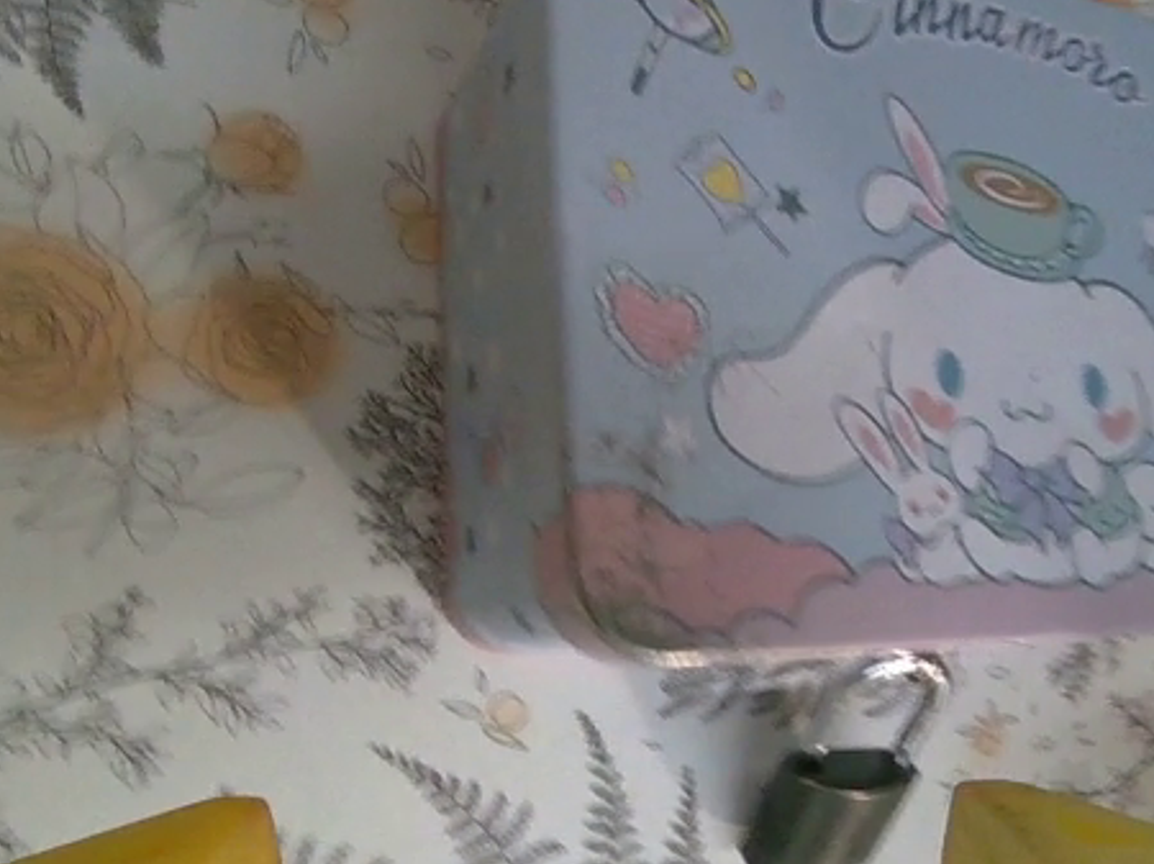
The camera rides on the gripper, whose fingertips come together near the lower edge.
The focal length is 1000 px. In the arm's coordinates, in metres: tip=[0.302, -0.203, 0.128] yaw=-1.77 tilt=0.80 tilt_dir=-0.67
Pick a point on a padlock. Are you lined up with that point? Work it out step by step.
Padlock: at (827, 808)
Where the gripper would land, going straight down: (369, 782)
Gap right in the image: about 0.088 m
Gap up in the image: about -0.008 m
Image right, in the arm's axes = (cos(yaw), sin(yaw)) = (cos(-1.77), sin(-1.77)) = (-0.198, -0.980)
Image up, in the arm's axes = (-sin(yaw), cos(yaw)) = (0.980, -0.198)
Move = gap right * image right + gap up * image up = 0.088 * (-0.198, -0.980) + (-0.008) * (0.980, -0.198) = (-0.025, -0.085) m
Goal = tip + move = (0.302, -0.203) + (-0.025, -0.085) = (0.277, -0.288) m
Length of the move = sqrt((-0.025)^2 + (-0.085)^2) = 0.089 m
Lined up (within 0.02 m)? 0.089 >= 0.02, so no
